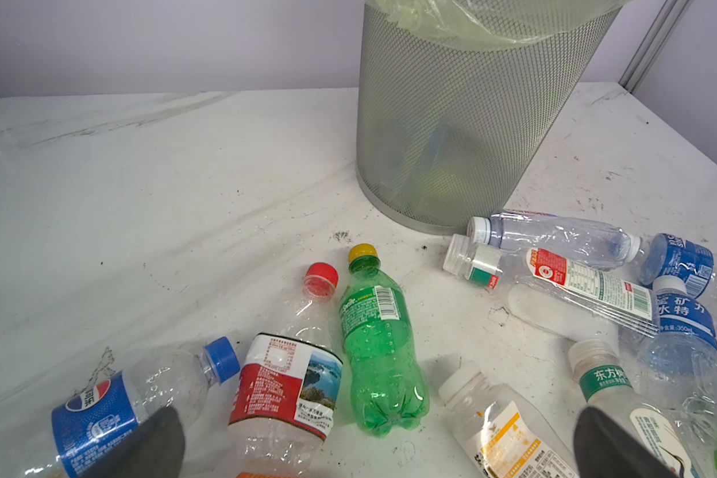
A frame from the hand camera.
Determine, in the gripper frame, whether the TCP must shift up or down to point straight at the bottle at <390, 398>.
down
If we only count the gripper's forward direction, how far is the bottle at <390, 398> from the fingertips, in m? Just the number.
0.139
